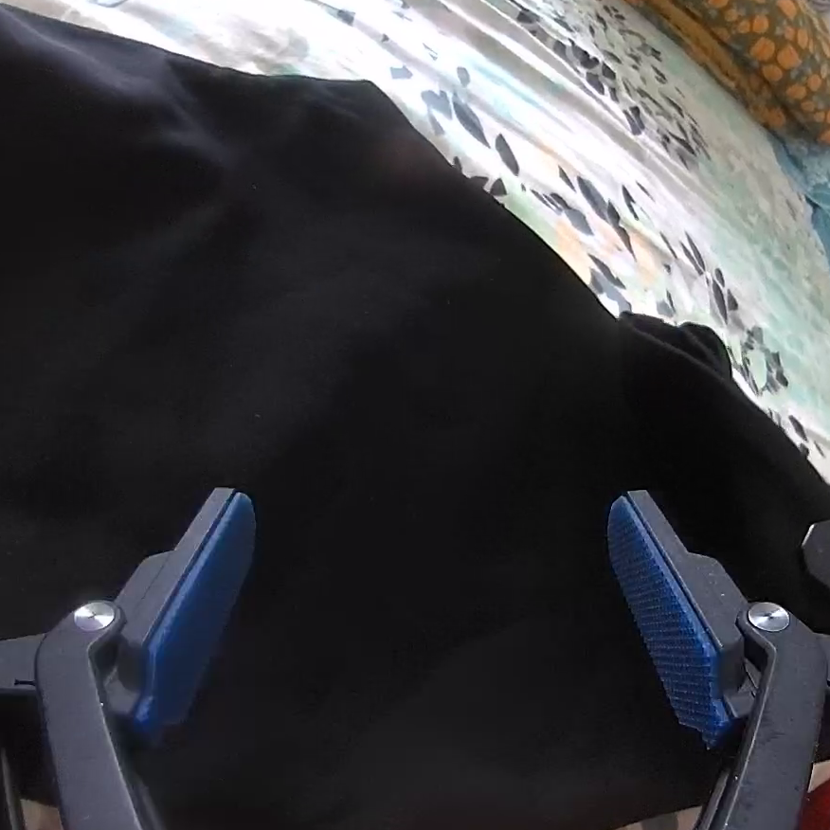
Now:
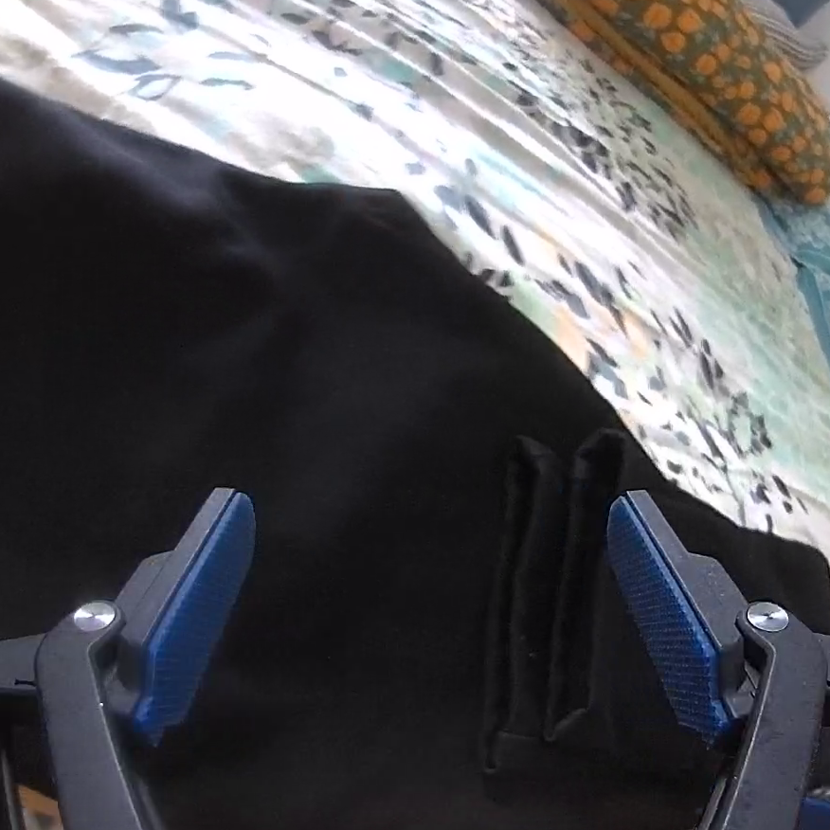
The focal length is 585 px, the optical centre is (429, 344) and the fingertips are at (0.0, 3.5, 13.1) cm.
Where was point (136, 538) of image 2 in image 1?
[80, 473]
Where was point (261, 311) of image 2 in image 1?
[206, 203]
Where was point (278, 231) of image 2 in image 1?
[230, 122]
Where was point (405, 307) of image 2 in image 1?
[375, 205]
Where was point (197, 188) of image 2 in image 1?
[139, 76]
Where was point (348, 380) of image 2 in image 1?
[304, 284]
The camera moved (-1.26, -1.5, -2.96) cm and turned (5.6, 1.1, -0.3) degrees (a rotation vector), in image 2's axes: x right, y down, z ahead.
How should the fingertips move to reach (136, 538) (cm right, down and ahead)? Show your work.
In image 1: (80, 473)
Lens distortion: too large to triangulate
Estimated depth ≈ 13.4 cm
Right of the camera ≈ -7.7 cm
Down from the camera ≈ 5.1 cm
From the fingertips = (right, down, depth) - fingertips = (-7.7, 5.1, 13.4) - (0.0, 3.5, 13.1) = (-7.7, 1.6, 0.3) cm
Is that point where the fingertips would close? no
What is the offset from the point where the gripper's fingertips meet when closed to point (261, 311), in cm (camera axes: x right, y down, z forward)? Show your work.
In image 1: (206, 203)
Lens distortion: too large to triangulate
Estimated depth ≈ 18.8 cm
Right of the camera = (x - centre x) * depth / focal length = (261 - 429) * 18.8 / 585 = -5.4 cm
Down from the camera = (y - centre y) * depth / focal length = (311 - 344) * 18.8 / 585 = -1.1 cm
From the fingertips = (right, down, depth) - fingertips = (-5.4, -1.1, 18.8) - (0.0, 3.5, 13.1) = (-5.4, -4.6, 5.7) cm
Is that point where the fingertips would close? no
